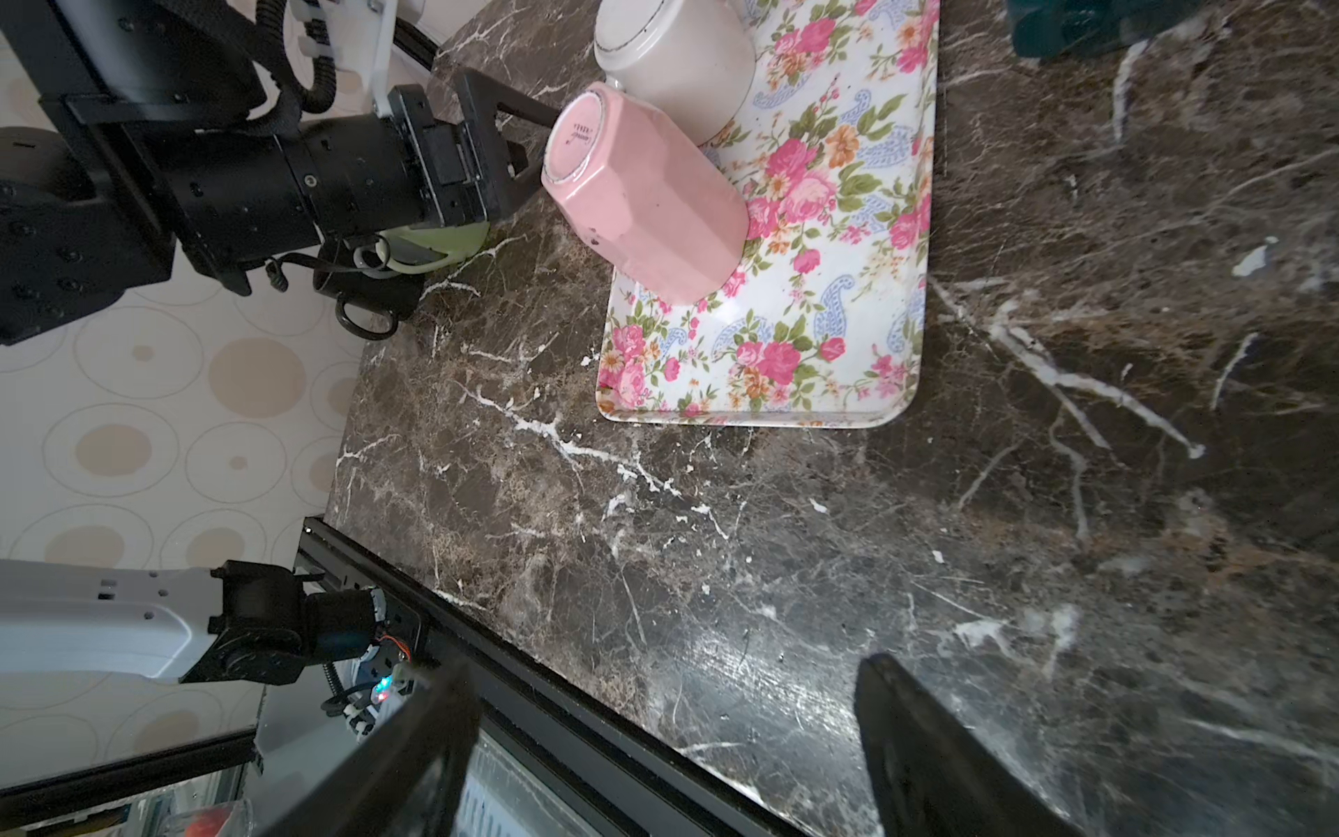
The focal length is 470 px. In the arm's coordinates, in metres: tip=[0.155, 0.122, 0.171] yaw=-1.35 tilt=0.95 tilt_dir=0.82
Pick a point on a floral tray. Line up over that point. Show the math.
Floral tray: pixel (797, 347)
Going straight down, the gripper lands at: (880, 605)
Gap right in the picture ≈ -0.028 m
Gap up in the picture ≈ 0.128 m
Picture right, in the arm's axes = (cos(yaw), sin(yaw)) = (cos(-1.35), sin(-1.35)) = (0.219, -0.976)
Picture up, in the arm's axes = (-sin(yaw), cos(yaw)) = (0.976, 0.219)
Move = gap right × picture right + gap up × picture up = -0.028 × (0.219, -0.976) + 0.128 × (0.976, 0.219) = (0.119, 0.055) m
Goal = tip + move = (0.155, 0.122) + (0.119, 0.055) = (0.274, 0.177) m
Distance to move = √(0.119² + 0.055²) = 0.131 m
Lined up before moving (within 0.02 m)? 0.131 ≥ 0.02, so no
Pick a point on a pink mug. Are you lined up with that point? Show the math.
Pink mug: pixel (644, 196)
Going straight down, the gripper lands at: (880, 605)
Gap right in the picture ≈ -0.076 m
Gap up in the picture ≈ 0.196 m
Picture right, in the arm's axes = (cos(yaw), sin(yaw)) = (cos(-1.35), sin(-1.35)) = (0.219, -0.976)
Picture up, in the arm's axes = (-sin(yaw), cos(yaw)) = (0.976, 0.219)
Move = gap right × picture right + gap up × picture up = -0.076 × (0.219, -0.976) + 0.196 × (0.976, 0.219) = (0.175, 0.117) m
Goal = tip + move = (0.155, 0.122) + (0.175, 0.117) = (0.330, 0.239) m
Distance to move = √(0.175² + 0.117²) = 0.211 m
Lined up (within 0.02 m)? 0.211 ≥ 0.02, so no
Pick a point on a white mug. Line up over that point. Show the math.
White mug: pixel (671, 47)
Going straight down, the gripper lands at: (880, 605)
Gap right in the picture ≈ -0.065 m
Gap up in the picture ≈ 0.298 m
Picture right, in the arm's axes = (cos(yaw), sin(yaw)) = (cos(-1.35), sin(-1.35)) = (0.219, -0.976)
Picture up, in the arm's axes = (-sin(yaw), cos(yaw)) = (0.976, 0.219)
Move = gap right × picture right + gap up × picture up = -0.065 × (0.219, -0.976) + 0.298 × (0.976, 0.219) = (0.277, 0.129) m
Goal = tip + move = (0.155, 0.122) + (0.277, 0.129) = (0.432, 0.251) m
Distance to move = √(0.277² + 0.129²) = 0.306 m
Lined up before moving (within 0.02 m)? 0.306 ≥ 0.02, so no
